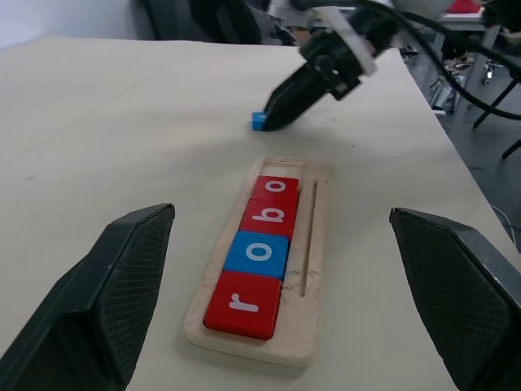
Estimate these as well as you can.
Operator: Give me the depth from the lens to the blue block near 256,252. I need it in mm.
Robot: About 165 mm.
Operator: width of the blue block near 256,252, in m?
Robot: Around 0.029 m across.
